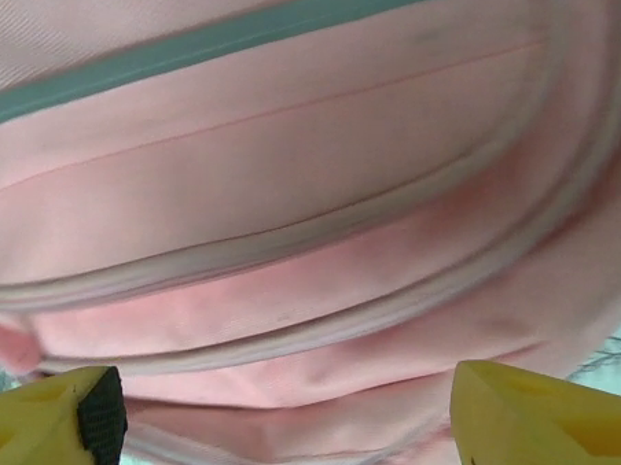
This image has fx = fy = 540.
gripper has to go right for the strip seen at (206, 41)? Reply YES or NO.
NO.
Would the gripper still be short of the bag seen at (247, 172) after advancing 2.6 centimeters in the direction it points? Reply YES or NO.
YES.
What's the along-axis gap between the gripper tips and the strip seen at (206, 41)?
Roughly 7.8 centimeters.
